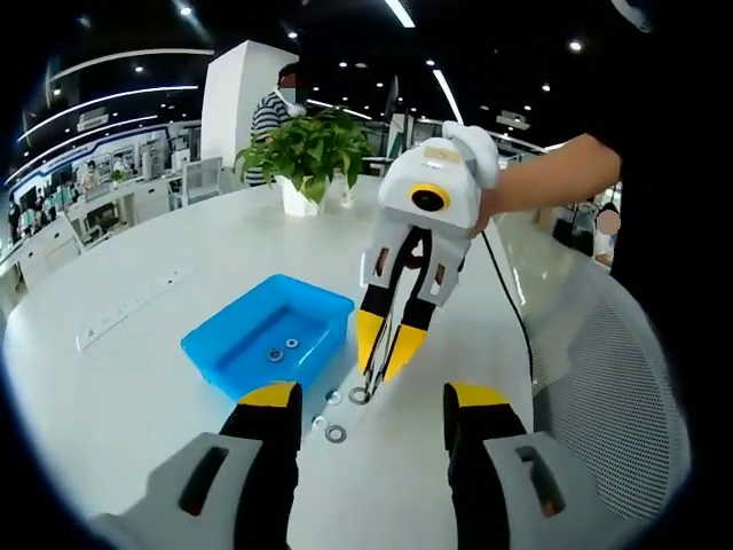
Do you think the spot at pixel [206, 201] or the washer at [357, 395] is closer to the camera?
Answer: the washer at [357, 395]
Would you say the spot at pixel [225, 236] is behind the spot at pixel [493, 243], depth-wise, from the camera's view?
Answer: no
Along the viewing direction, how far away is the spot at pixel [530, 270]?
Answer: 256.0cm
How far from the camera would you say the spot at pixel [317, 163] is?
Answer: 57.4cm
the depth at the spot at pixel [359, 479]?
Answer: 14.6cm
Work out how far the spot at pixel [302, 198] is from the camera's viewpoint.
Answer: 67.8cm
